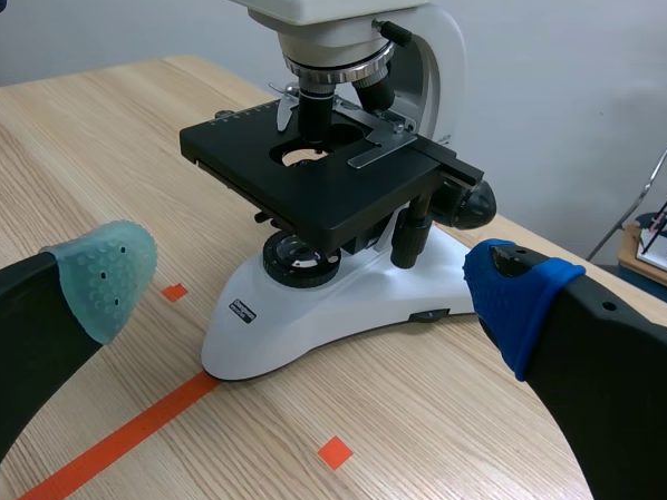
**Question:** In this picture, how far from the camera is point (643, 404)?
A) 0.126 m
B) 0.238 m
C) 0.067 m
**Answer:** C) 0.067 m

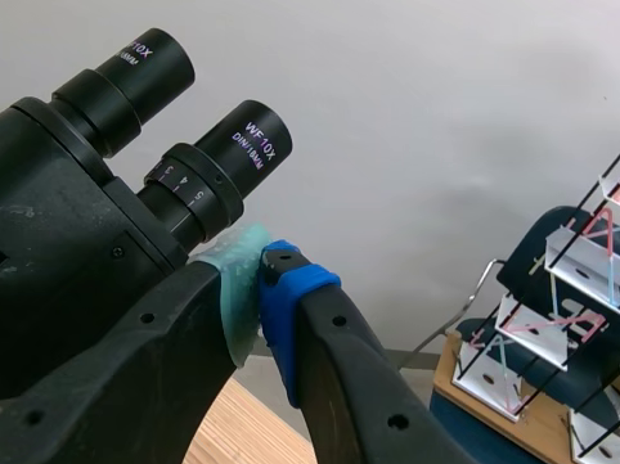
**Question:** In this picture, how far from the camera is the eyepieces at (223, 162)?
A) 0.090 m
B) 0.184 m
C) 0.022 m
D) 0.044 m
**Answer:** B) 0.184 m

